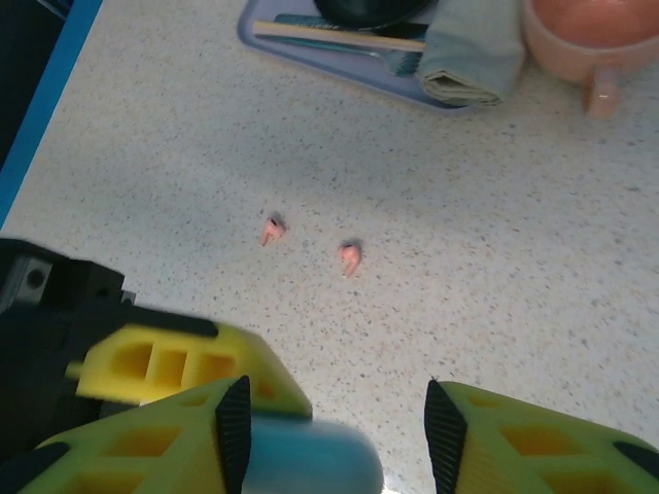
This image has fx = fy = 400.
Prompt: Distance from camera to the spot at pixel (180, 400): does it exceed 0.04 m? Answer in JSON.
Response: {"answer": true}

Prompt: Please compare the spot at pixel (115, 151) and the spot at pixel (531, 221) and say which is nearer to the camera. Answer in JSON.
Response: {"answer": "spot at pixel (531, 221)"}

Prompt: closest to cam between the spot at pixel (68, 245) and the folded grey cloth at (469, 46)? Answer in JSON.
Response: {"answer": "folded grey cloth at (469, 46)"}

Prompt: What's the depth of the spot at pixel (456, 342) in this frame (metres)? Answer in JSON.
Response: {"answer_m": 0.342}

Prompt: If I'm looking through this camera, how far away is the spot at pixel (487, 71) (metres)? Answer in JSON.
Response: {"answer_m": 0.323}

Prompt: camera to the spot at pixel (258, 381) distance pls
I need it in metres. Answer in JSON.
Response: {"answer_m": 0.115}

